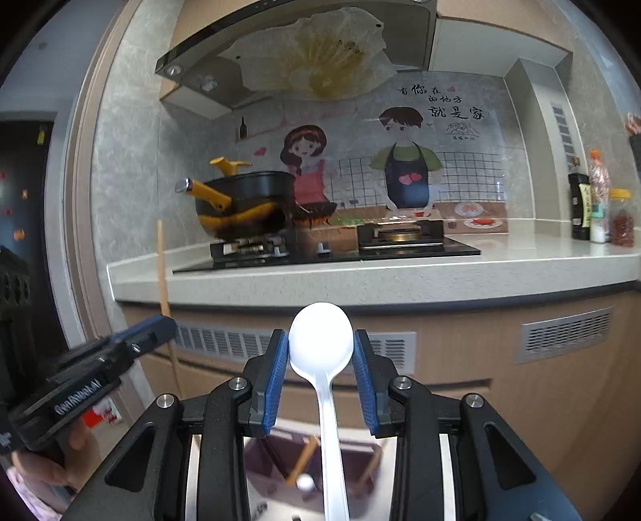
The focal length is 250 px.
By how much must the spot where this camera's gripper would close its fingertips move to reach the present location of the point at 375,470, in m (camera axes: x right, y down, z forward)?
(0.068, 0.210, 0.098)

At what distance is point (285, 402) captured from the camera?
45.7 cm

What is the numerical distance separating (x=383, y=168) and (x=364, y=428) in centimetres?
81.9

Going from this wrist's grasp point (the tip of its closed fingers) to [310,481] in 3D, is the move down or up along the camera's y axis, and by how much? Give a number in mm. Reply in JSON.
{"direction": "down", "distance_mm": 217}

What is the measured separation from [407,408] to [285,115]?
42.94 inches

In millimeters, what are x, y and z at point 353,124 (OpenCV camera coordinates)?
(132, -567, 821)

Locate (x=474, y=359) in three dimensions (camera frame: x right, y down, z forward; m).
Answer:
(0.257, 0.144, 0.332)

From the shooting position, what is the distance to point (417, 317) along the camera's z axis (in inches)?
13.74

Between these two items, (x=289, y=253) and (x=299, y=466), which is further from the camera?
(x=289, y=253)

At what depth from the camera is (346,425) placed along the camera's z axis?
0.43 metres

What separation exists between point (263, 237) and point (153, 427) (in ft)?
2.06

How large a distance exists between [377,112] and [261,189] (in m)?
0.58

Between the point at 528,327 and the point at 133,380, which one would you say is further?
the point at 133,380

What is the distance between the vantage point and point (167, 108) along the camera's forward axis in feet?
2.27

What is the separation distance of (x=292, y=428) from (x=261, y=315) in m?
0.25

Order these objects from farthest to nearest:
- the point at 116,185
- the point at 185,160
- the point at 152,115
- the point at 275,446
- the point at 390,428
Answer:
the point at 185,160 > the point at 152,115 > the point at 116,185 > the point at 275,446 > the point at 390,428

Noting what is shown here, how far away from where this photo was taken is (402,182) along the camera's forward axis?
2.696 ft

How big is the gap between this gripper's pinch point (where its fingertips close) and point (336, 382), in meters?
0.33

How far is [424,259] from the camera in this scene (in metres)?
0.35

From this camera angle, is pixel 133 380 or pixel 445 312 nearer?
pixel 445 312

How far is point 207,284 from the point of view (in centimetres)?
41.5

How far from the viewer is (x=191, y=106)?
790 mm

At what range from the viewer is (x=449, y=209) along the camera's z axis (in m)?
0.79

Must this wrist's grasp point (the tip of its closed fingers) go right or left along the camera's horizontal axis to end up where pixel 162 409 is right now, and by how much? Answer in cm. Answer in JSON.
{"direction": "left", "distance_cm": 5.1}

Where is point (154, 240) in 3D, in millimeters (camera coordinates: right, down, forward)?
(-581, -111, 722)

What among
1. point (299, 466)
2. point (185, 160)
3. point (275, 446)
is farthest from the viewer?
point (185, 160)

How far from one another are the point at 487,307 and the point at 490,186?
0.67 meters
